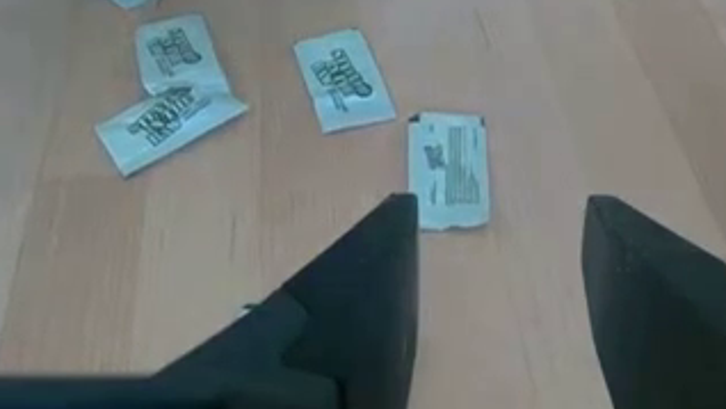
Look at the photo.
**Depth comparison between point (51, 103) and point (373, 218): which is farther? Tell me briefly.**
It would be point (51, 103).

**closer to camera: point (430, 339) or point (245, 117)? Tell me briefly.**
Point (430, 339), it seems.

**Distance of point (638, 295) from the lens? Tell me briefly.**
8.5 cm.

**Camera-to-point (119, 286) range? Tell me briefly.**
Approximately 29.7 cm.

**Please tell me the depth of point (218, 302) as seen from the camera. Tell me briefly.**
29.1 cm, roughly.

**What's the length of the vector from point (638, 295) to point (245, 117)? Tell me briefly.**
Close to 27.7 cm.

